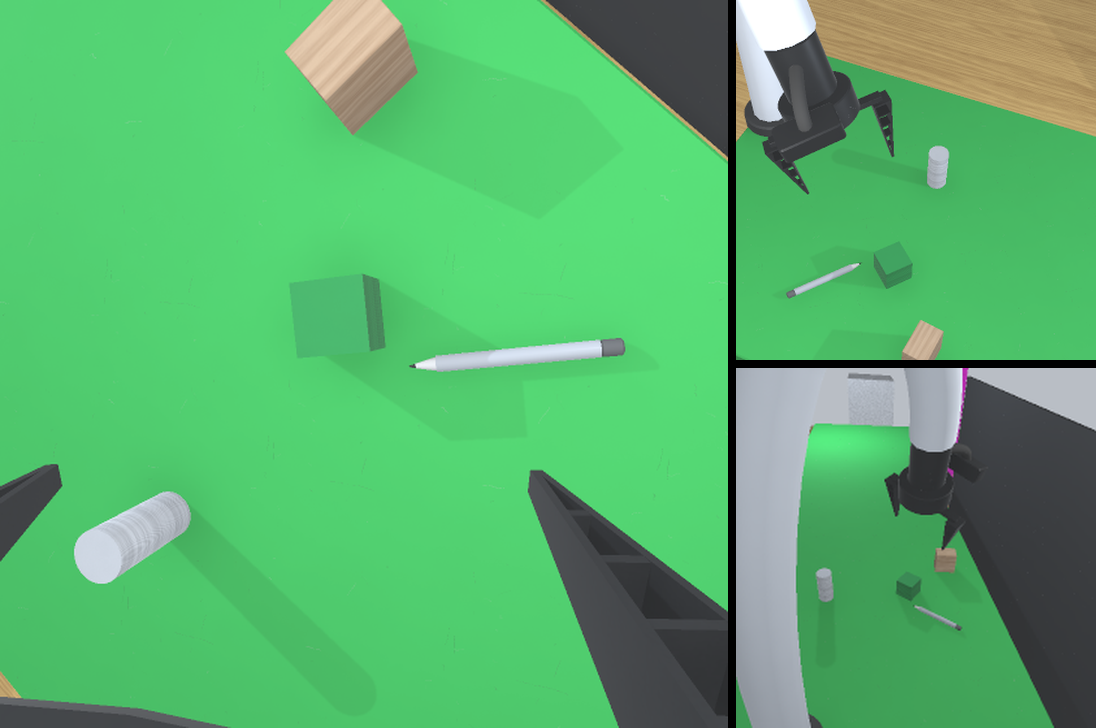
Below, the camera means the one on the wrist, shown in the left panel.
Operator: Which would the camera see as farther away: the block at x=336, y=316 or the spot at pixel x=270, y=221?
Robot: The spot at pixel x=270, y=221.
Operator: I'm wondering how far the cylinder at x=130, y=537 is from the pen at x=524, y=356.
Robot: About 231 mm.
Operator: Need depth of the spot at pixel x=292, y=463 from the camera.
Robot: About 325 mm.
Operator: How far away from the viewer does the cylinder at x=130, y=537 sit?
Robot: About 292 mm.
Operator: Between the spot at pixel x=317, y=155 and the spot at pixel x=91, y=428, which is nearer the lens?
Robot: The spot at pixel x=317, y=155.
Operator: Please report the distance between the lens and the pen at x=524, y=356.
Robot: About 280 mm.
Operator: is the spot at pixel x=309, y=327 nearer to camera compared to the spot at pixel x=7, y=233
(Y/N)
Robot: Y.
